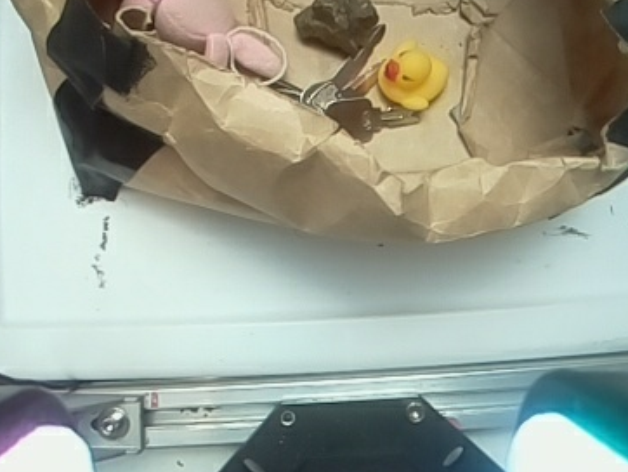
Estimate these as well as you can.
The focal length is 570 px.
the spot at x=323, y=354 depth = 30.4 centimetres
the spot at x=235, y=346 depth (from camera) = 30.1 centimetres
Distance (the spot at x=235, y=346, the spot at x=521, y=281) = 15.7 centimetres
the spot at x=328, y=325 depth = 30.4 centimetres
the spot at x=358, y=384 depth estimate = 30.8 centimetres
